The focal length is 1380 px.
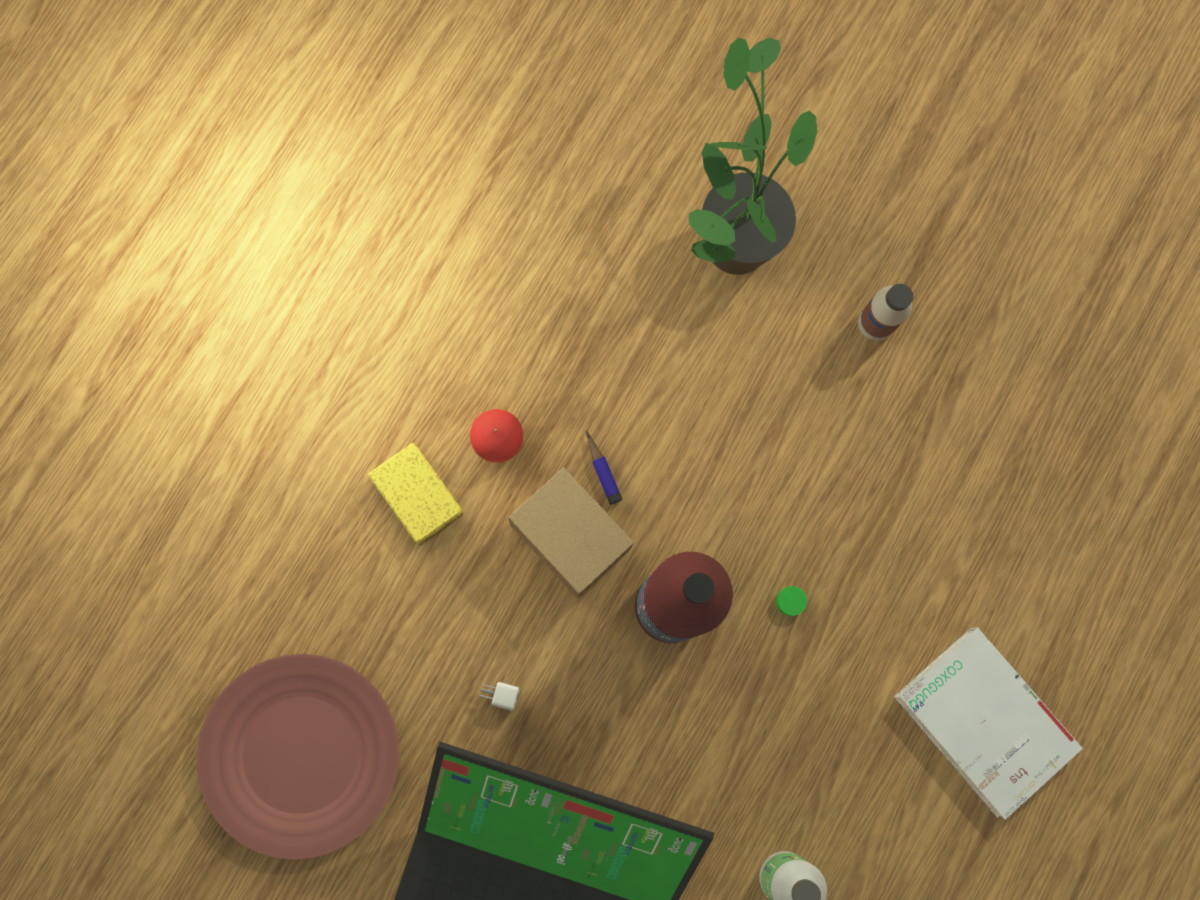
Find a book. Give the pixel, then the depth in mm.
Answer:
(988, 723), 1630 mm

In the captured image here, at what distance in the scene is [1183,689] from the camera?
1.675m

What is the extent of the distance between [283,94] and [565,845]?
993 millimetres

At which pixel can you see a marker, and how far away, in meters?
[604,473], 1.675 meters

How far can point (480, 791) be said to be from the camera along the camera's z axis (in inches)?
59.25

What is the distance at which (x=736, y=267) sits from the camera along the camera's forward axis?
1684 millimetres

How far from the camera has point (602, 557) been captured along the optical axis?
62.66 inches

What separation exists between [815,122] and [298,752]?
92.7cm

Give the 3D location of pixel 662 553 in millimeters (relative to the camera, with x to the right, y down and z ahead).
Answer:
(76, 126, 1678)

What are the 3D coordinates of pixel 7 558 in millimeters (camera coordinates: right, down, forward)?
(-708, 130, 1647)

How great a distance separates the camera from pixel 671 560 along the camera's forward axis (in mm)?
1436

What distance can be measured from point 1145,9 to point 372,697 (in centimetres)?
133.9

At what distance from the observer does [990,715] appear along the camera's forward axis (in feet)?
5.352

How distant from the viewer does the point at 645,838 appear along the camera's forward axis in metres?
1.491

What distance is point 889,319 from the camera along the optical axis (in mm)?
1648

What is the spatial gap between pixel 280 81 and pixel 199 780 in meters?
0.872

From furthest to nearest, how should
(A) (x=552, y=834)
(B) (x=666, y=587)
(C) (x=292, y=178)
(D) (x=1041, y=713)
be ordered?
1. (C) (x=292, y=178)
2. (D) (x=1041, y=713)
3. (A) (x=552, y=834)
4. (B) (x=666, y=587)

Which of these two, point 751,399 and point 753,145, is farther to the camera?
point 751,399

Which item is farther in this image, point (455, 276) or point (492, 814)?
point (455, 276)
